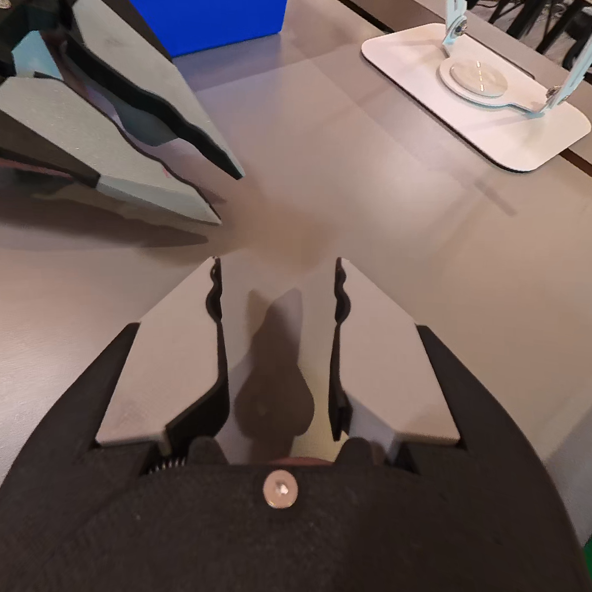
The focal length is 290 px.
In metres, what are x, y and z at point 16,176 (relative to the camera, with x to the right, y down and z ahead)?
(-0.185, -0.079, 0.182)

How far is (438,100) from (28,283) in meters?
0.379

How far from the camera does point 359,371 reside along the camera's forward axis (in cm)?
7.8

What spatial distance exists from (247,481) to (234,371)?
0.110 metres

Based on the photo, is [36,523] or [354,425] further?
[354,425]

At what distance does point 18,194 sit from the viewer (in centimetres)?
17.6

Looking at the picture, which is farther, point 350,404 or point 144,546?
point 350,404

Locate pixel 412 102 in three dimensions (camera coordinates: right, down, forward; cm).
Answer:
(11.7, -19.5, 29.8)

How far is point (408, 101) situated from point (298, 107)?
0.393 feet

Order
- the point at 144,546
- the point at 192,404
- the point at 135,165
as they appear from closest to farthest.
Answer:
1. the point at 144,546
2. the point at 192,404
3. the point at 135,165

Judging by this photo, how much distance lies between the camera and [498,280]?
0.715 feet

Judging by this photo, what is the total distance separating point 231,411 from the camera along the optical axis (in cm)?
14.9

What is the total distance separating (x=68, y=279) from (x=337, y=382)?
0.551ft

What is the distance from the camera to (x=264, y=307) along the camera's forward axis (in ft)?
0.577

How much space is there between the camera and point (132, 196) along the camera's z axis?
135 millimetres

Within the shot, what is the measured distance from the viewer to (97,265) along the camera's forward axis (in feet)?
0.548

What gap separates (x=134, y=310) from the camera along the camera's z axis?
16.1cm

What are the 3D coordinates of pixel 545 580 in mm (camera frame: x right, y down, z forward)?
(37, 42, 47)

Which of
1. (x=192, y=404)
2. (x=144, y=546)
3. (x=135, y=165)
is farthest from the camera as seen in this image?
(x=135, y=165)

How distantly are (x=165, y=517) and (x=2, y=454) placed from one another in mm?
138

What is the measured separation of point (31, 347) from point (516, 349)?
279 mm

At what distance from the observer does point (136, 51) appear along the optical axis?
13.2 cm
